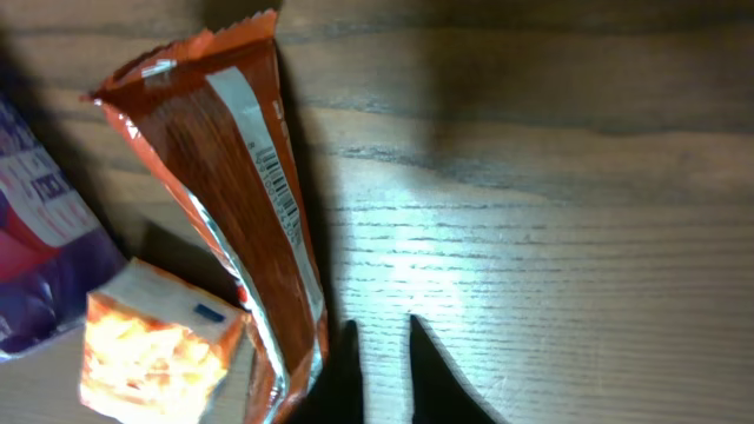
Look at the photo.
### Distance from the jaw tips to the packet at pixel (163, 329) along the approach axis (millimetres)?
34 millimeters

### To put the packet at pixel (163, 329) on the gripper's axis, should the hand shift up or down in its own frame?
down

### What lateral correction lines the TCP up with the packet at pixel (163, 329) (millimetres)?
76 millimeters left

